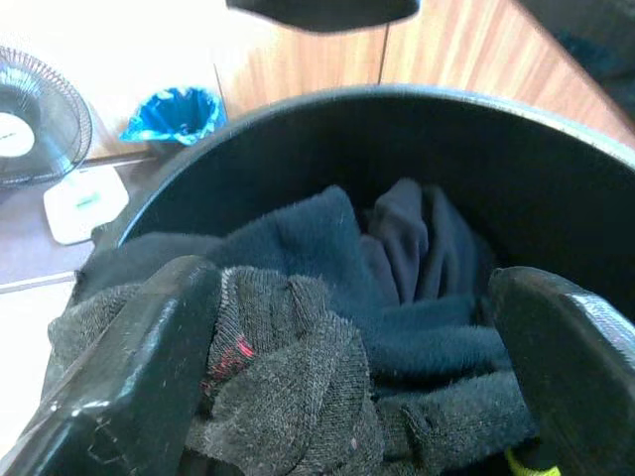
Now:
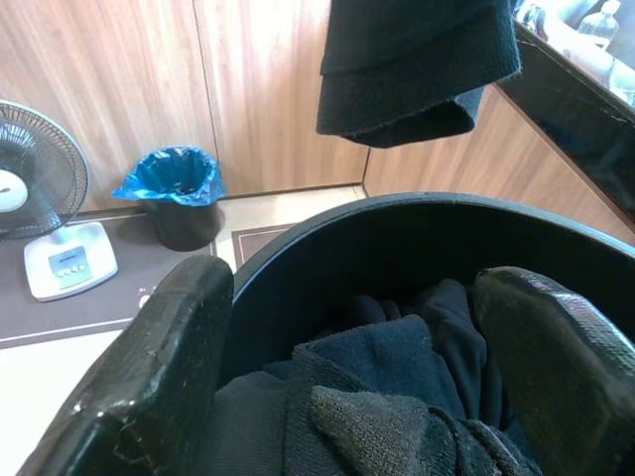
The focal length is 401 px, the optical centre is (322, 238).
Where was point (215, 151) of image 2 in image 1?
[219, 88]
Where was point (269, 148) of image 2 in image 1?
[272, 82]
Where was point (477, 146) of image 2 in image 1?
[485, 63]
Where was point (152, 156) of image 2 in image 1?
[155, 97]
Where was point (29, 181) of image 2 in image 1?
[35, 126]
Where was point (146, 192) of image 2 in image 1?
[151, 133]
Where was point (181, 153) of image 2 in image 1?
[184, 92]
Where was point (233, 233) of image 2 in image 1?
hidden
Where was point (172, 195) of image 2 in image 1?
[176, 136]
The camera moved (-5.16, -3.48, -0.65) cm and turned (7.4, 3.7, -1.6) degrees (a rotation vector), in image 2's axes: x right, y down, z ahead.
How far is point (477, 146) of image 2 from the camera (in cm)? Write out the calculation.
Same point in image 1: (485, 63)
Lens distortion: small
Without the rotation = (485, 63) rotated by (-7.4, -3.7, 1.6) degrees = (453, 129)
Disparity in x = 453 - 477 = -24 px
Pixels from centre = 453 - 322 = 131 px
Depth = (focal length * move right - pixels from centre * move ahead) / disparity = (401 * (-5.16) - 131 * (-0.65)) / (-24) = (-2069.16 - (-85.15)) / (-24) = -1984.01 / (-24) = 82.7 cm
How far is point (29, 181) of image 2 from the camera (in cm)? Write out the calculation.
Same point in image 1: (35, 126)
Lens distortion: small
Without the rotation = (35, 126) rotated by (-7.4, -3.7, 1.6) degrees = (6, 168)
Disparity in x = 6 - 29 = -23 px
Pixels from centre = 6 - 322 = -316 px
Depth = (focal length * move right - pixels from centre * move ahead) / disparity = (401 * (-5.16) - (-316) * (-0.65)) / (-23) = (-2069.16 - 205.4) / (-23) = -2274.56 / (-23) = 98.9 cm
